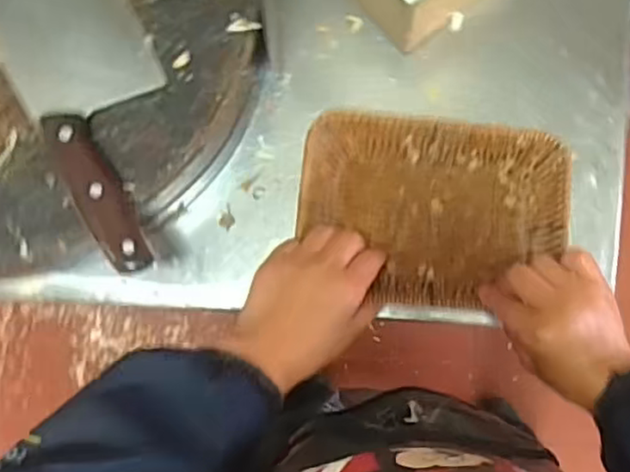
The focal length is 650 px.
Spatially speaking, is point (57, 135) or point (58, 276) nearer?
point (57, 135)

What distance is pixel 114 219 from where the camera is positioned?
18.79 inches

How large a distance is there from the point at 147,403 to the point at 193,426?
0.027 meters

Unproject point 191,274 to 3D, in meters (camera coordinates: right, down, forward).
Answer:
(-0.094, 0.034, 0.553)

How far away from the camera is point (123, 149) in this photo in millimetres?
498

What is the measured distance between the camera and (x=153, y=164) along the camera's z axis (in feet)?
1.626

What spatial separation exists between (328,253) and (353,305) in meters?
0.042

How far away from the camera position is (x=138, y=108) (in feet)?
1.651

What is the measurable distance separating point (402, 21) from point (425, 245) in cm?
16.9

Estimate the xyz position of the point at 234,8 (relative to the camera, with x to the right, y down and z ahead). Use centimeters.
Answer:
(-5.2, -16.4, 51.2)

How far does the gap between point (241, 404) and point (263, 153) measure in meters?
0.248

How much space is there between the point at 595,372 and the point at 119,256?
1.088ft

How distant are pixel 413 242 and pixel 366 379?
0.875 m

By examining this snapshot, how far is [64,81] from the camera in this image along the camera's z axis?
1.634ft

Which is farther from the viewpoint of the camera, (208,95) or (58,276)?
(58,276)

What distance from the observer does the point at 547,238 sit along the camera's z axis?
0.498m

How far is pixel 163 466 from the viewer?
0.338 meters

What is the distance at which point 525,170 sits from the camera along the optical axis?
518 mm

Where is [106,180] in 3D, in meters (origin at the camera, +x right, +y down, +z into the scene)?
(-0.134, -0.035, 0.480)

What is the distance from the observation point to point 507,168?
0.520m
